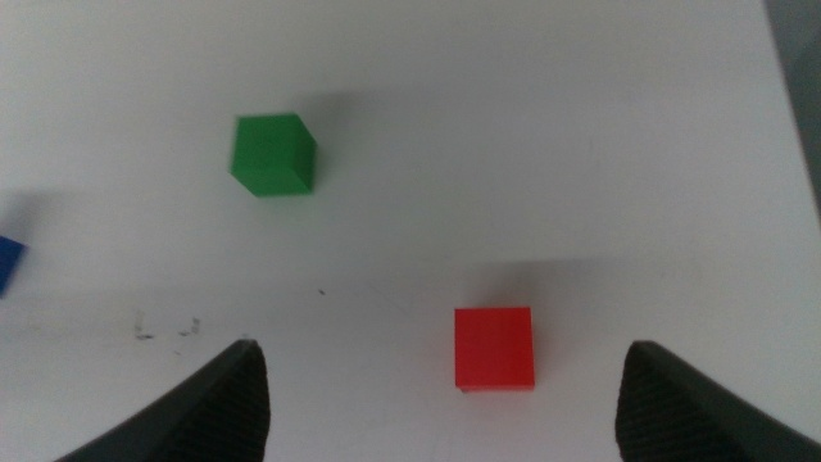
> Pulling the blue cube at pixel (x=13, y=249) toward the side edge of the photo it's closest to: right or left? Return JSON.
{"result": "left"}
> If something is placed just right of the blue cube at pixel (x=13, y=249) in the picture, is it on the side of the blue cube at pixel (x=13, y=249) that faces the green cube at pixel (x=275, y=145)? Return JSON.
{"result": "yes"}
> If a sheet were pulled sideways across the picture so it covered the red cube at pixel (x=494, y=333) before the green cube at pixel (x=275, y=145), which side would it come from, left or right? Return JSON.
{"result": "right"}
